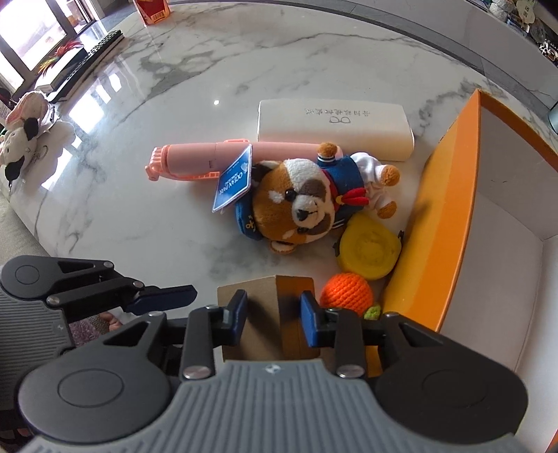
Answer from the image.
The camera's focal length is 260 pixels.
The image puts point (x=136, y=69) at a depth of 320 millimetres.
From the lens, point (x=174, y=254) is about 223 millimetres away.
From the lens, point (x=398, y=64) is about 305 millimetres away.
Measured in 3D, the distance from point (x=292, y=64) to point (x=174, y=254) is 286 millimetres.
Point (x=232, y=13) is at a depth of 373 millimetres.
